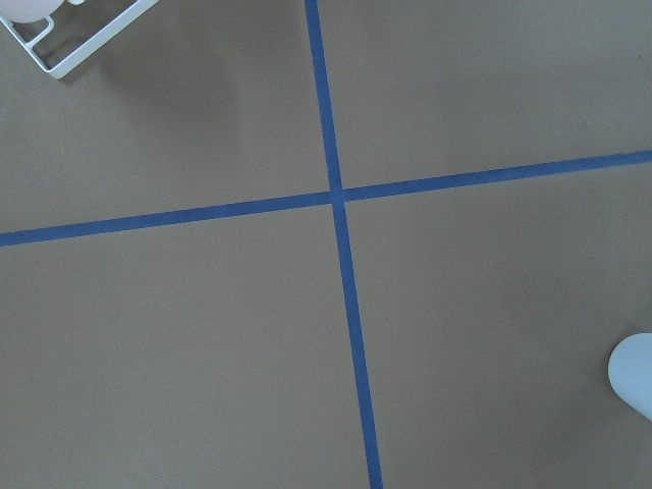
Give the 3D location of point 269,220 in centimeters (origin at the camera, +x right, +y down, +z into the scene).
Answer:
(-4.5, -2.1, 37.0)

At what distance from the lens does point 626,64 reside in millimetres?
382

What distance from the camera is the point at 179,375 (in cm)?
36.5

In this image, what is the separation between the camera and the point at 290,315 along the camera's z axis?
36.9cm

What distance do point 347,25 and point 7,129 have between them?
0.909ft

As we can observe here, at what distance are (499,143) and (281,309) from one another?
21.7 centimetres

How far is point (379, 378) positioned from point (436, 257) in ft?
0.344

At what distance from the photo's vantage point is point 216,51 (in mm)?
371

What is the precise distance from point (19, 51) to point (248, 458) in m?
0.362

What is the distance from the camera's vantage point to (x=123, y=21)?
1.205ft

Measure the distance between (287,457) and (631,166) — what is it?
1.173 ft

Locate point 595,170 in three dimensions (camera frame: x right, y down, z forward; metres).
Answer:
(0.216, -0.062, 0.379)

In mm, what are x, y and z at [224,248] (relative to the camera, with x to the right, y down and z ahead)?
(-79, 1, 368)

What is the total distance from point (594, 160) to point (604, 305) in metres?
0.116

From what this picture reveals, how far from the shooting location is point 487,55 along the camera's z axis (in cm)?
37.9

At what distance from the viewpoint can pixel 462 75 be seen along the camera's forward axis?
1.238 ft

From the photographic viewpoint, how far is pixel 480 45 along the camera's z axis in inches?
14.90

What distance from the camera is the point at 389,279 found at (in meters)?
0.372
